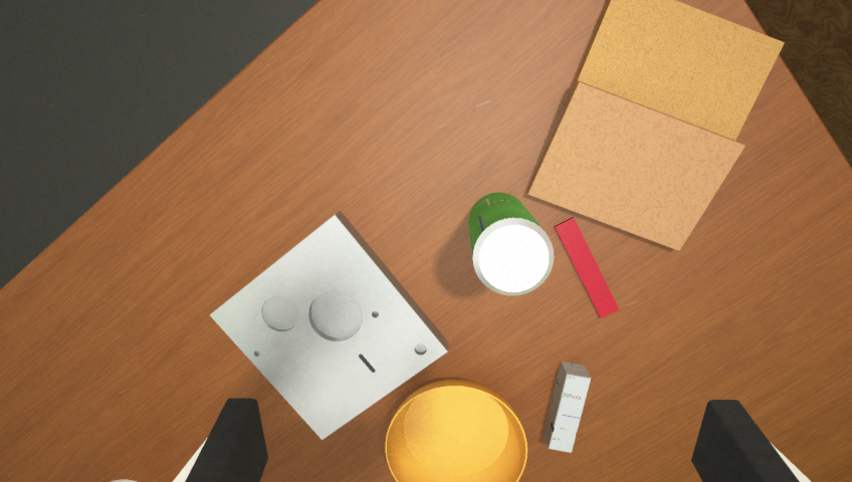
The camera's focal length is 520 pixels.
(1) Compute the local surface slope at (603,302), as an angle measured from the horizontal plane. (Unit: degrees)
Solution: 0 deg
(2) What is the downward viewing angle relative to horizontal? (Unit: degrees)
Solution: 77 deg
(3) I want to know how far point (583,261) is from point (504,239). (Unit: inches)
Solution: 6 inches
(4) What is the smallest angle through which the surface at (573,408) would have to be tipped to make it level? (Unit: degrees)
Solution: 0 deg
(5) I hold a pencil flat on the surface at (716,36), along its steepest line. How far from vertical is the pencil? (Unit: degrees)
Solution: 90 deg
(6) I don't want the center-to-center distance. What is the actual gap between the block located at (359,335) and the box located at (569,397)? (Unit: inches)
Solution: 4 inches
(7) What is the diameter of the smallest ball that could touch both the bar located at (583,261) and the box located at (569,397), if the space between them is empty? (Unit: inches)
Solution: 2 inches
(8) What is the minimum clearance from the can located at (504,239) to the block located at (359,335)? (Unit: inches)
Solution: 3 inches
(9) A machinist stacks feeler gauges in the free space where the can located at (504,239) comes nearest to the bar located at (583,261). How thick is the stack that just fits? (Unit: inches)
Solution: 1 inch
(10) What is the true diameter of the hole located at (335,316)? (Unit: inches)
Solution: 2 inches
